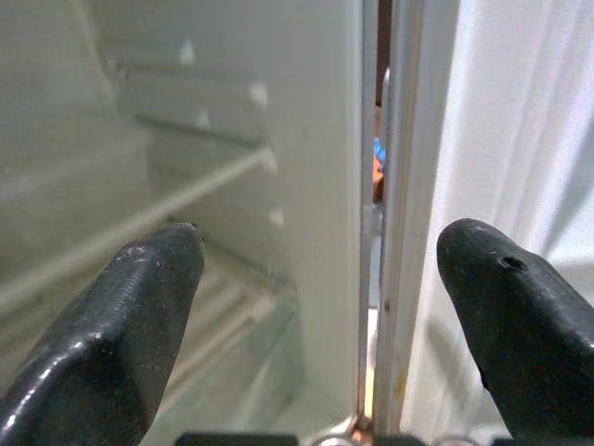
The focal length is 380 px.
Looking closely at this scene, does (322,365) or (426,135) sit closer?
(426,135)

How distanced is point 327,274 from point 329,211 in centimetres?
8.7

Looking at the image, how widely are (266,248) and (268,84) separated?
20.0cm

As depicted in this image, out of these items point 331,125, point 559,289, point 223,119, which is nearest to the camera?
point 559,289

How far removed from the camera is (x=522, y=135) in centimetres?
23.1

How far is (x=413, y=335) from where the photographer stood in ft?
1.278

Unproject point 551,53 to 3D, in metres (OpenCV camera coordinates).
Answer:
(0.131, -0.089, 0.196)

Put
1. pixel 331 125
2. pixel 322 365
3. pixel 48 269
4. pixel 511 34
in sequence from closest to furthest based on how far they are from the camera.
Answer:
pixel 511 34 < pixel 48 269 < pixel 331 125 < pixel 322 365

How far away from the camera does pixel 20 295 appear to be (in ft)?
0.780

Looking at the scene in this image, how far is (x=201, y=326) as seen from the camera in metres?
0.402

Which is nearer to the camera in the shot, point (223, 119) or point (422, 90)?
point (422, 90)

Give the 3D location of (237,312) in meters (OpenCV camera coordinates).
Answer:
(-0.071, 0.099, 0.416)

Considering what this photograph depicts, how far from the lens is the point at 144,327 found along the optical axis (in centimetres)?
6.7

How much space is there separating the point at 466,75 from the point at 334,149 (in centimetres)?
12.0

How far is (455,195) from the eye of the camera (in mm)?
273

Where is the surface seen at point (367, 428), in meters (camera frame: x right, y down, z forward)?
(0.101, 0.313, 0.571)

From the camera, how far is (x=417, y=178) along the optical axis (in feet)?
0.957

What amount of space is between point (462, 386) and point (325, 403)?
26.2 centimetres

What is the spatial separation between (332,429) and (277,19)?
0.528 m

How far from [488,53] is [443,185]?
0.313ft

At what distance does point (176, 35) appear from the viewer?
35.4 centimetres

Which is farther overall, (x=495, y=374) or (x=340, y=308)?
(x=340, y=308)

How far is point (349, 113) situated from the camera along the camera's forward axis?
0.292 metres
